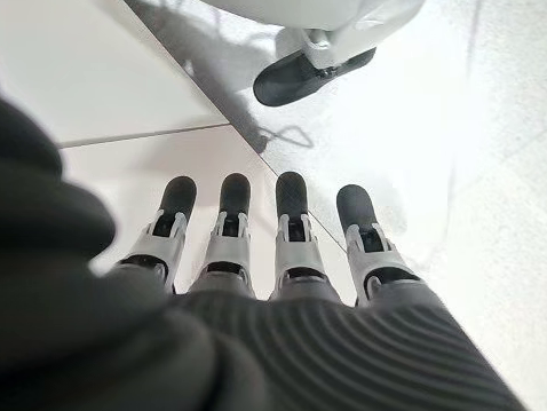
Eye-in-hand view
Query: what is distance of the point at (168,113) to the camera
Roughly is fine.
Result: 13 in.
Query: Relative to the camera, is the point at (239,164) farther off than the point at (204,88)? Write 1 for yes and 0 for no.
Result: 0
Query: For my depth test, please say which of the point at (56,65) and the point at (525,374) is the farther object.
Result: The point at (525,374).
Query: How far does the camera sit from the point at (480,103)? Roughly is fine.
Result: 19 in.
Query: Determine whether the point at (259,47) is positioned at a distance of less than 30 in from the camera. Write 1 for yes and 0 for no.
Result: 1
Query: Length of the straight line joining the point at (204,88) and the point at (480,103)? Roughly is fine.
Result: 15 in.
